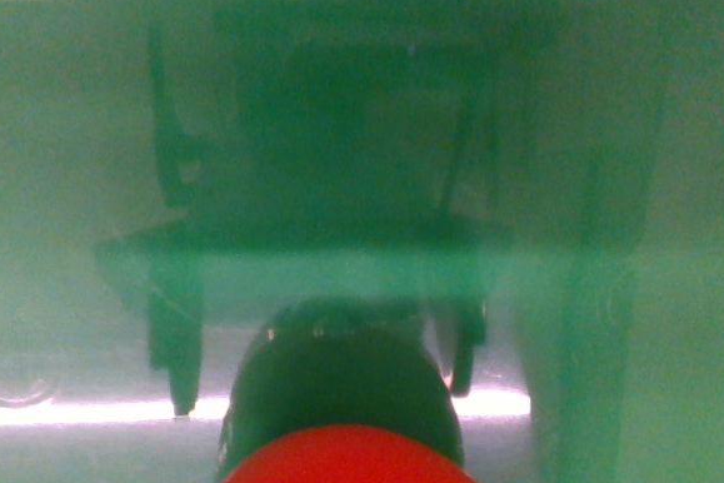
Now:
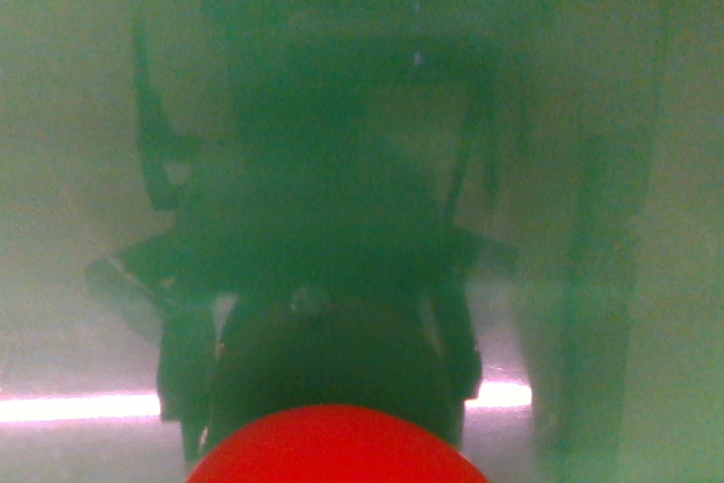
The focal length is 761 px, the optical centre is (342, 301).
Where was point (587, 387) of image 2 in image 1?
[587, 404]
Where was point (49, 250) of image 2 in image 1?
[92, 276]
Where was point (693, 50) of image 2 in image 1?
[681, 94]
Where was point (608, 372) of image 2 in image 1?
[607, 390]
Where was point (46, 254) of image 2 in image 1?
[90, 279]
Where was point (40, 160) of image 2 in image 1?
[86, 195]
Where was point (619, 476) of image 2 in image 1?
out of view
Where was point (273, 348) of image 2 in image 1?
[294, 366]
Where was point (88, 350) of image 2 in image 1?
[125, 367]
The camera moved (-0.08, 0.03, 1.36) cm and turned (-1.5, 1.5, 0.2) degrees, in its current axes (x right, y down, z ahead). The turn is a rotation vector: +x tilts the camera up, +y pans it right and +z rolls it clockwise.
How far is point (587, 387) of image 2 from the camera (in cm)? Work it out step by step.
In image 1: (587, 404)
Lens distortion: small
Without the rotation = (587, 404) rotated by (1.5, -1.5, -0.2) degrees = (565, 382)
Shift in x = 565 − 587 = -22 px
Pixels from centre = 565 − 342 = 223 px
Depth = (focal length × move right − pixels from centre × move ahead) / shift = (761 × (-0.08) − 223 × 1.36) / (-22) = (-60.88 − 303.28) / (-22) = -364.16 / (-22) = 16.6 cm
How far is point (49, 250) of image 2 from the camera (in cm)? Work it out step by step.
In image 1: (92, 276)
Lens distortion: small
Without the rotation = (92, 276) rotated by (1.5, -1.5, -0.2) degrees = (69, 257)
Shift in x = 69 − 49 = 20 px
Pixels from centre = 69 − 342 = -273 px
Depth = (focal length × move right − pixels from centre × move ahead) / shift = (761 × (-0.08) − (-273) × 1.36) / 20 = (-60.88 − (-371.28)) / 20 = 310.4 / 20 = 15.5 cm
